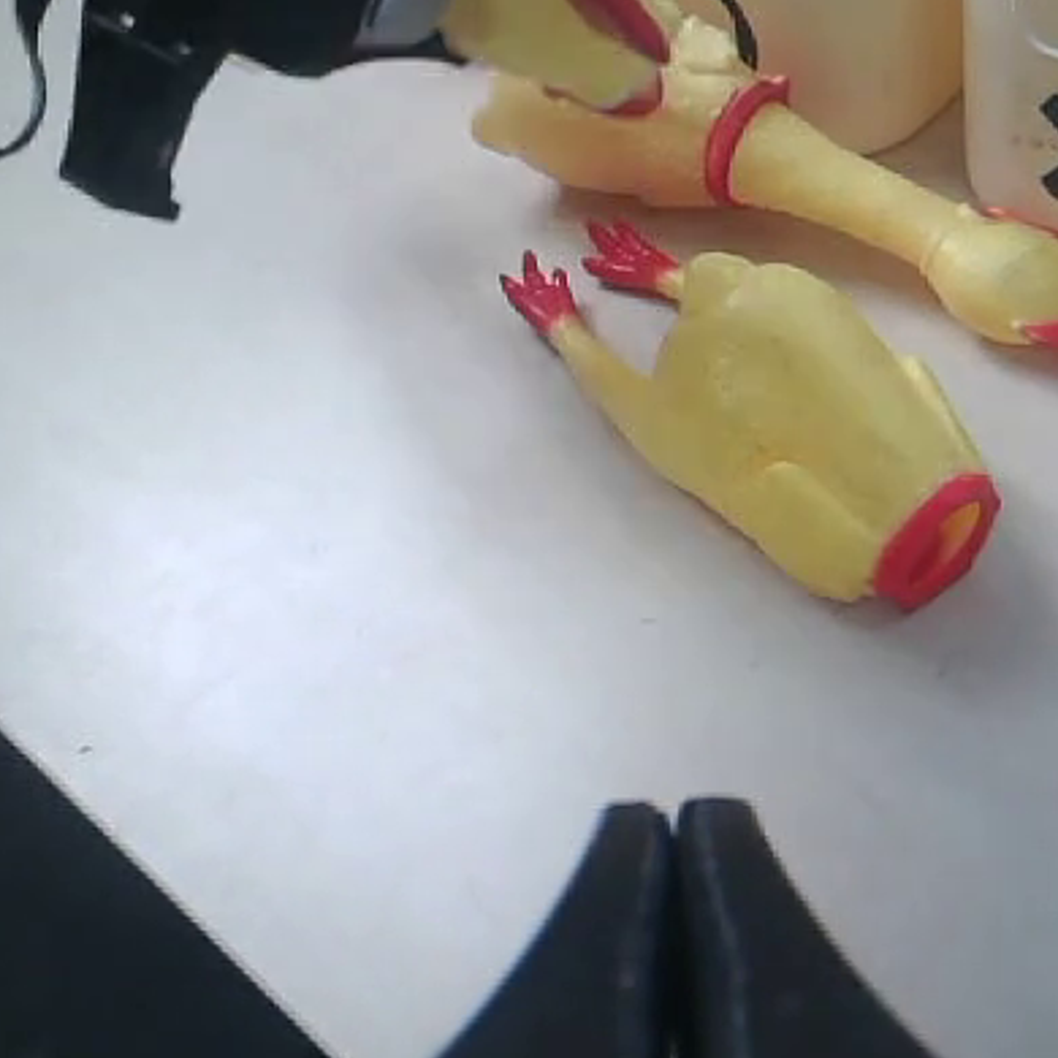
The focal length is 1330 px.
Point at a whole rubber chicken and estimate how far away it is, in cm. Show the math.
Location: (820, 440)
Edges: (680, 487), (845, 300)
Size in the image = √((845 − 680)² + (487 − 300)²) = 249 px
Actual size ≈ 8.3 cm
Distance = focal length × actual size ÷ size in the image = 1330 × 8.3 ÷ 249 = 44.3 cm
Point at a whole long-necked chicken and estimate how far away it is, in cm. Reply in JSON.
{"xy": [712, 136], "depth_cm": 50.6}
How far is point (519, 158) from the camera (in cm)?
55.9
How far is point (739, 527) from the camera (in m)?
0.444
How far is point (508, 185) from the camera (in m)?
0.593
